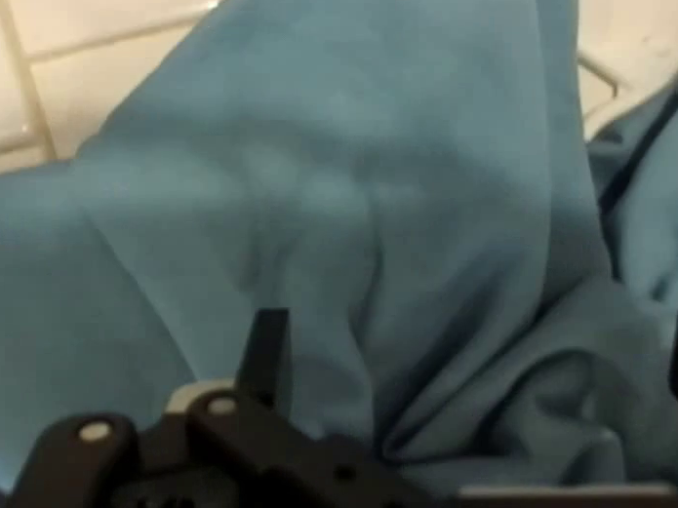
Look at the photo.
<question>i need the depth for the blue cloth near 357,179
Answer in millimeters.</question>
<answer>196</answer>
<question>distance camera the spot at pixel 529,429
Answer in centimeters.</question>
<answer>18.3</answer>
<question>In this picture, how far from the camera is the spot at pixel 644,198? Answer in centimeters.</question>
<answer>20.5</answer>
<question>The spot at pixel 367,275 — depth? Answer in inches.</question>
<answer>7.5</answer>
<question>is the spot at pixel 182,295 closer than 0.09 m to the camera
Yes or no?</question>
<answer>no</answer>
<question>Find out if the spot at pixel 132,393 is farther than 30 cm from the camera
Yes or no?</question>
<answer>no</answer>
